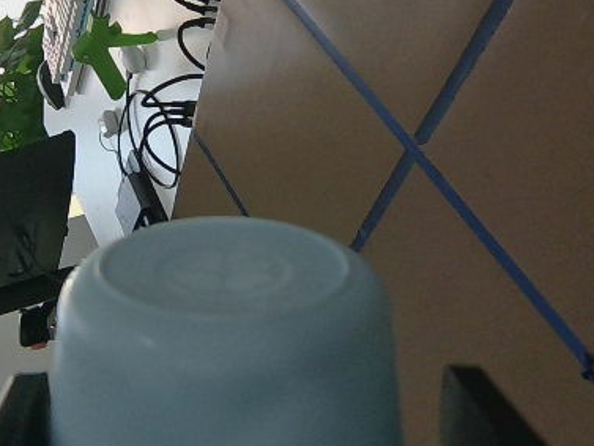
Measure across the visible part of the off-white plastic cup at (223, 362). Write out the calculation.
True size ≈ 5.4 cm
Edge pixels: (54, 362), (393, 362)
Size in the image = 393 - 54 = 339 px
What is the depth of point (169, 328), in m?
0.105
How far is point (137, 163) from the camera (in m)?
1.168
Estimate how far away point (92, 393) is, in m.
0.110
